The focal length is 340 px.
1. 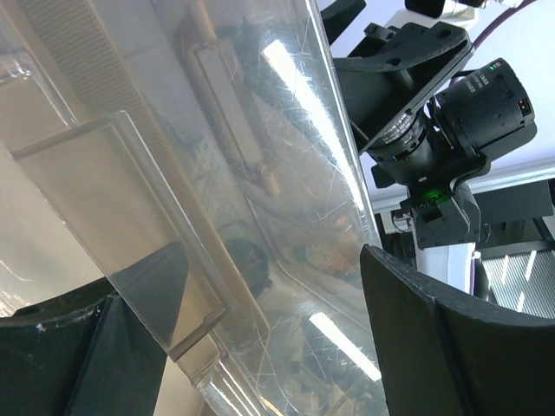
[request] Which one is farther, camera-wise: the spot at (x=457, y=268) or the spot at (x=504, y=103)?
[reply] the spot at (x=457, y=268)
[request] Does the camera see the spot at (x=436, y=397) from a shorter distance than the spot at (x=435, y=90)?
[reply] yes
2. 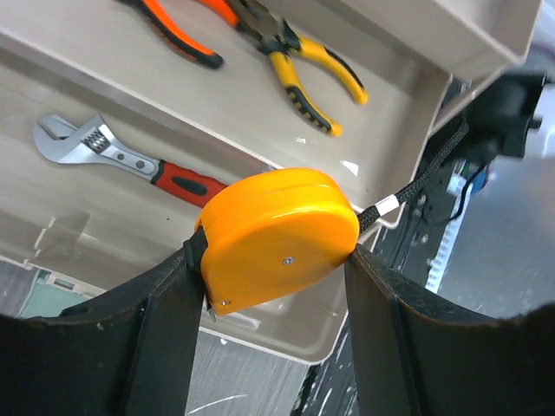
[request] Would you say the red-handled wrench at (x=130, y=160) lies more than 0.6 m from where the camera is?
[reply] no
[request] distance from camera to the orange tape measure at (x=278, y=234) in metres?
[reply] 0.104 m
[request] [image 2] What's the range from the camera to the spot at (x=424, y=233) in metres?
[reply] 0.467 m
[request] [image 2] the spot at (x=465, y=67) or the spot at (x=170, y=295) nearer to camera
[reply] the spot at (x=170, y=295)
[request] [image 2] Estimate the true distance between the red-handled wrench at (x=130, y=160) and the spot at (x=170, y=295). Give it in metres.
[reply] 0.297 m
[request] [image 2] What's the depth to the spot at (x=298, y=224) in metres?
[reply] 0.103 m
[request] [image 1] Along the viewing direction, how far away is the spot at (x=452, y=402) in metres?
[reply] 0.074 m
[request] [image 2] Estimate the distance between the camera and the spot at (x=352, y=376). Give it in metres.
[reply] 0.439 m
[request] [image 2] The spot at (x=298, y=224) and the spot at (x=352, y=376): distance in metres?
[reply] 0.408 m
